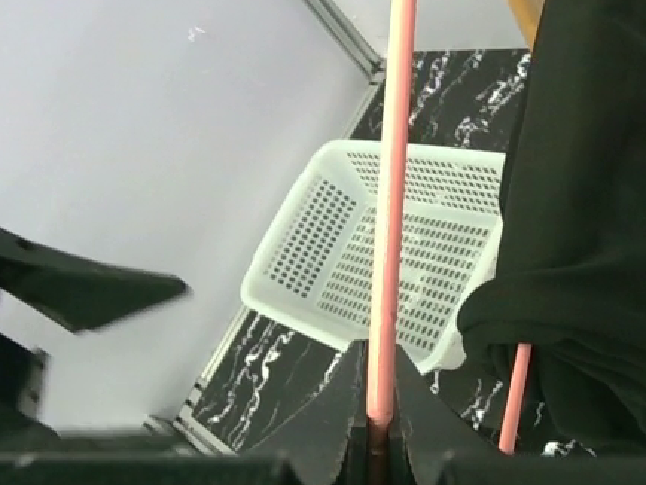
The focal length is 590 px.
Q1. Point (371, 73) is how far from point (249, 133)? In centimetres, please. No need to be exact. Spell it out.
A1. Twenty-seven centimetres

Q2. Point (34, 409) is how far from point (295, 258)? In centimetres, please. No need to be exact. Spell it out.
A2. Fifty-four centimetres

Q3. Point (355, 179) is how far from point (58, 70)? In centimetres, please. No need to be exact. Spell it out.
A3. Forty-one centimetres

